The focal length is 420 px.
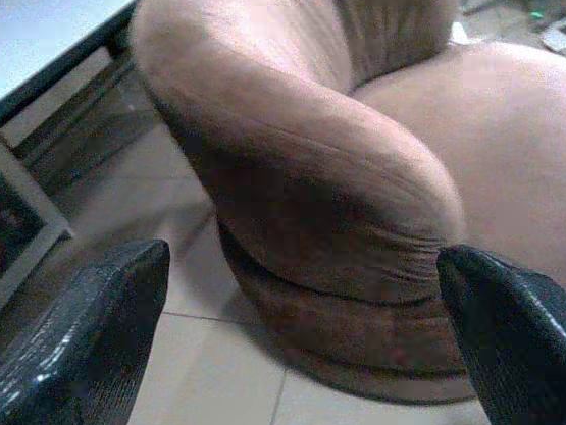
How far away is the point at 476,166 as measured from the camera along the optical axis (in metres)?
0.629

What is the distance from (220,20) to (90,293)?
52.4cm

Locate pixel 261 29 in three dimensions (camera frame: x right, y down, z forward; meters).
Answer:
(-0.032, -0.268, 0.608)

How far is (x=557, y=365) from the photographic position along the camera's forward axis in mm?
63

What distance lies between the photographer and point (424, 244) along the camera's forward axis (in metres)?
0.425

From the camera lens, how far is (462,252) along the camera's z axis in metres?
0.096

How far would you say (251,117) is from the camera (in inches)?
15.77

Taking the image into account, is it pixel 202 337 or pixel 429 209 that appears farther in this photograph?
pixel 202 337

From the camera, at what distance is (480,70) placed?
0.830 m

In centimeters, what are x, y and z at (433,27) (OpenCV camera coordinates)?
(32.6, -40.1, 91.0)

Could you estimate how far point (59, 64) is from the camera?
0.525 meters

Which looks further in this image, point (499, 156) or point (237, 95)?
point (499, 156)

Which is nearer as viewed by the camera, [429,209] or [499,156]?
[429,209]

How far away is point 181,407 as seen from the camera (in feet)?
2.790

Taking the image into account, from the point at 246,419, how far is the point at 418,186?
0.629 metres

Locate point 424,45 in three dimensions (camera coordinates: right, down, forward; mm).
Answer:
(314, -371, 932)

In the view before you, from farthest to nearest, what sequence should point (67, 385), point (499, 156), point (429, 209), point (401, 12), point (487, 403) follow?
1. point (401, 12)
2. point (499, 156)
3. point (429, 209)
4. point (487, 403)
5. point (67, 385)

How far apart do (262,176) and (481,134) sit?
0.438m

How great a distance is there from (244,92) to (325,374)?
0.560 m

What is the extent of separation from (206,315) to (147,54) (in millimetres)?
688

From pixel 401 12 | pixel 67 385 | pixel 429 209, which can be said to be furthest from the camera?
pixel 401 12

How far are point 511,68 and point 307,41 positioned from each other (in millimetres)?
403

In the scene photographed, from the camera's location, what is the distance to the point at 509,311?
0.248 ft
